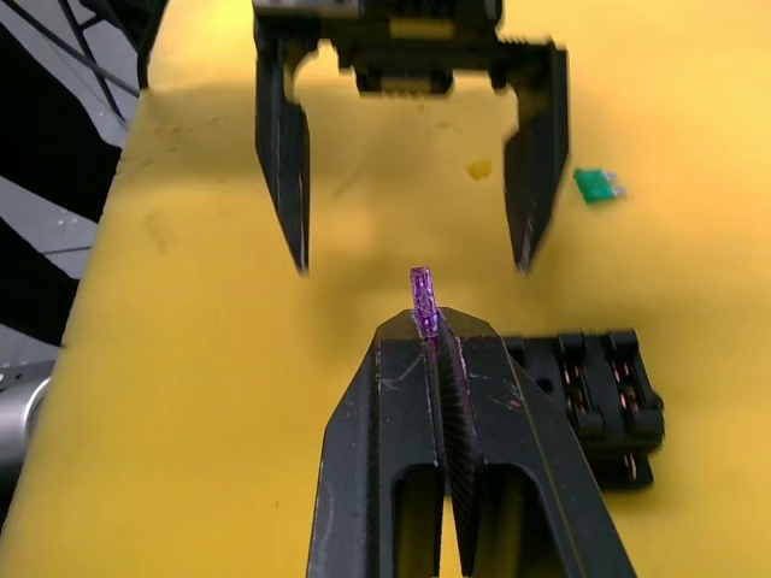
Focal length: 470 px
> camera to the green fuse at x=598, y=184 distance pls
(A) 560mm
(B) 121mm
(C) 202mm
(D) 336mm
C
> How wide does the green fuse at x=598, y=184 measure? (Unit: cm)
2.0cm
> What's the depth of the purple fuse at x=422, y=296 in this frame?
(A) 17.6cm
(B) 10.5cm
B
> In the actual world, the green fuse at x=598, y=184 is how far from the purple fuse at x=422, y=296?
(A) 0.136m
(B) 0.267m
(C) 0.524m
A
